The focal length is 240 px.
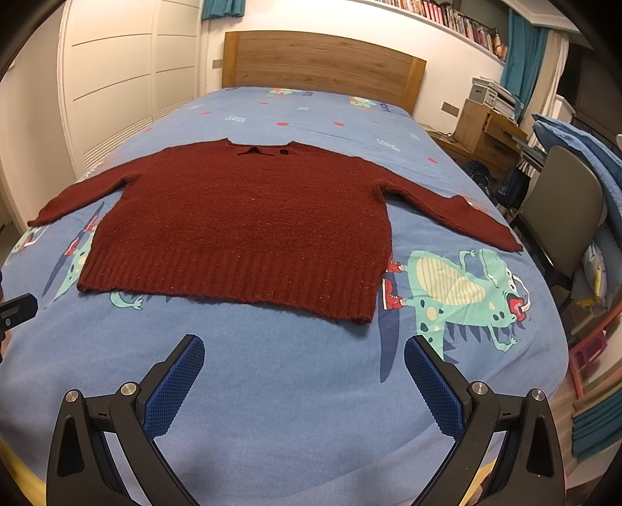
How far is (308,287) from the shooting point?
0.266 metres

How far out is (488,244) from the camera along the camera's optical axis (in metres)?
0.404

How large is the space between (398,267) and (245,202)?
24.4 centimetres

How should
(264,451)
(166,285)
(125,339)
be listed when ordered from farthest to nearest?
(166,285)
(125,339)
(264,451)

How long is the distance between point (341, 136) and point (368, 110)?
74.2 centimetres

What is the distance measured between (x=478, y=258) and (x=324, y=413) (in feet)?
1.254

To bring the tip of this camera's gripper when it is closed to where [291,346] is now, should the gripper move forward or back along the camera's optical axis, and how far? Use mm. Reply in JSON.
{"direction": "forward", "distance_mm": 98}

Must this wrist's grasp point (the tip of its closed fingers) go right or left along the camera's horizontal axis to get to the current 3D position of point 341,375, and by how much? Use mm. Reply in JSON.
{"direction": "right", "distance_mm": 33}

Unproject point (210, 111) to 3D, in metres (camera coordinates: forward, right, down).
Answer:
(0.783, -0.397, -0.634)

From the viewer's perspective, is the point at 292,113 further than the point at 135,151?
Yes

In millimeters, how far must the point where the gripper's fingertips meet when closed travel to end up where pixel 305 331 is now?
117

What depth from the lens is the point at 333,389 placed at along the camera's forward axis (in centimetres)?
20.3

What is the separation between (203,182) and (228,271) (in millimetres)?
210

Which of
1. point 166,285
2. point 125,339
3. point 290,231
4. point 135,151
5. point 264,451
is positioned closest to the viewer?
point 264,451

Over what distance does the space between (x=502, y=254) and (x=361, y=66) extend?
1.694 m

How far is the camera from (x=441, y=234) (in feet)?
1.272

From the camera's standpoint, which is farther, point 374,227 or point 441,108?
point 441,108

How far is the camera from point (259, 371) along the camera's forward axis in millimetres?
205

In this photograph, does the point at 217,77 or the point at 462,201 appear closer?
the point at 462,201

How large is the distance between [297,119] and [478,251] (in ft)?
2.404

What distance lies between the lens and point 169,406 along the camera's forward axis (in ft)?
0.218

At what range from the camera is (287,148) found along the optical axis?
496 mm

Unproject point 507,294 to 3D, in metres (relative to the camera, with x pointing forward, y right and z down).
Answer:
(0.319, 0.369, 0.054)

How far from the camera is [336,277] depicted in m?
0.278

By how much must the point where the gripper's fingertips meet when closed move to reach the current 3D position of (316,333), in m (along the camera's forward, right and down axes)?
(0.112, 0.009, 0.035)

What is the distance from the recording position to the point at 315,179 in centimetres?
42.2

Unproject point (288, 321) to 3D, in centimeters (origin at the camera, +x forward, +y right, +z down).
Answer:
(24.6, -1.9, 5.9)
